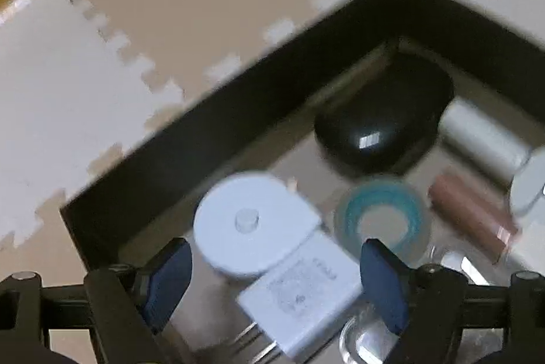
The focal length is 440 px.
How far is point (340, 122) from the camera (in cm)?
20.7
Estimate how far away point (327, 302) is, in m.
0.16
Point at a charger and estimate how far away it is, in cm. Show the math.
Position in the image: (298, 304)
Edges: (264, 334), (352, 258)
Span in the image = sqrt((352 - 264)^2 + (334 - 258)^2) = 116 px
Real span: about 4.6 cm
Distance from the camera = focal length * real span / span in the image = 440 * 4.6 / 116 = 17.4 cm
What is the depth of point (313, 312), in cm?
16.1
